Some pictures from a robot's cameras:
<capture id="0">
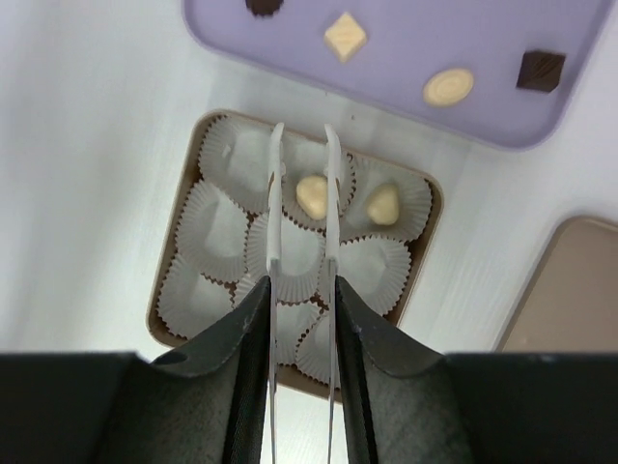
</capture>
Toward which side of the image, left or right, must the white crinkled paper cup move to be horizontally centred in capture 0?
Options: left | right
right
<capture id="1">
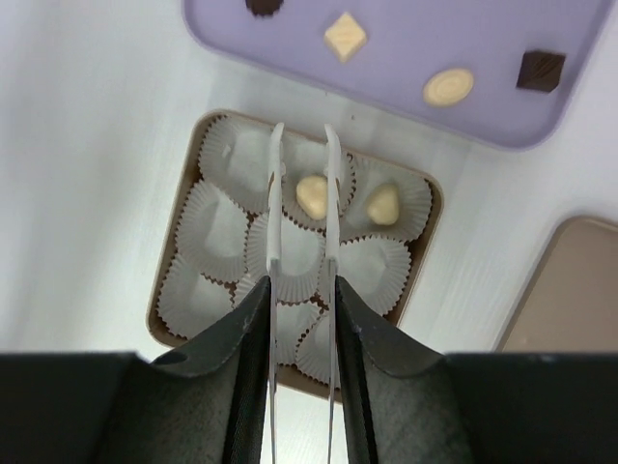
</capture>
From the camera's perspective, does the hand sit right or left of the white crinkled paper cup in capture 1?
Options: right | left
right
